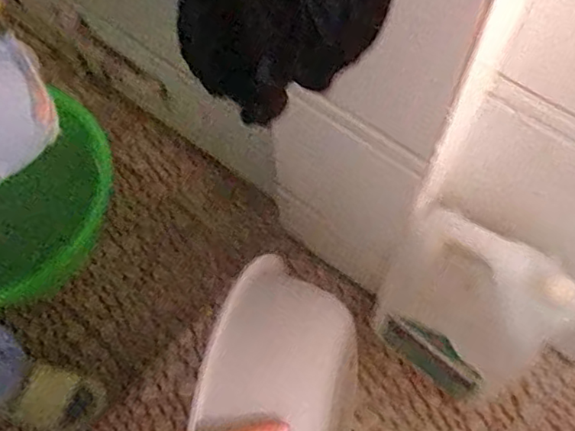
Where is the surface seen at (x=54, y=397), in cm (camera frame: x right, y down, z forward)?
(-43.3, 33.8, 112.4)

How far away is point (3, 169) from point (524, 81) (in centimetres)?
57.7

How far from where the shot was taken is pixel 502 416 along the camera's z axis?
39.19 inches

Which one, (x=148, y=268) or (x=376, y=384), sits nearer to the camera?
(x=376, y=384)

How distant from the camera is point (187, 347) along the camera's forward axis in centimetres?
109.6

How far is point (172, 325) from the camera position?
1202 mm

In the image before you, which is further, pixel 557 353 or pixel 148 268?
pixel 148 268

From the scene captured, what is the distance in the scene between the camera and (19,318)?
3.932 feet

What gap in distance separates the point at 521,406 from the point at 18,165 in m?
0.855

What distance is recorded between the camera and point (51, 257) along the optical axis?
4.145 ft

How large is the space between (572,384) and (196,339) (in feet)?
2.180

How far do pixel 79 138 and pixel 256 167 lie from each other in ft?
1.319

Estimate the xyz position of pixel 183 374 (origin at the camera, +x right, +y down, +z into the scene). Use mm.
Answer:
(-184, 283, 1064)

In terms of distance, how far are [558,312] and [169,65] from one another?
2.603 feet

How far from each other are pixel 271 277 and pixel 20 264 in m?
0.756

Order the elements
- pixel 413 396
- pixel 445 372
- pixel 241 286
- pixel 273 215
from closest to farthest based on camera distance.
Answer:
pixel 241 286
pixel 445 372
pixel 413 396
pixel 273 215

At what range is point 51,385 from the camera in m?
1.134

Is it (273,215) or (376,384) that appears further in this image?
(273,215)

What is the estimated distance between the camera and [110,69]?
1.282 metres

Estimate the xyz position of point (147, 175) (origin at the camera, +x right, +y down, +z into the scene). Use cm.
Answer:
(-31.7, -9.2, 136.4)

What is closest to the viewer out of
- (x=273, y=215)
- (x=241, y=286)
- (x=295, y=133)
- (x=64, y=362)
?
(x=241, y=286)

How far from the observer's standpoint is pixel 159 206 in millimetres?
1338

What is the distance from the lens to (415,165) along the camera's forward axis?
675mm
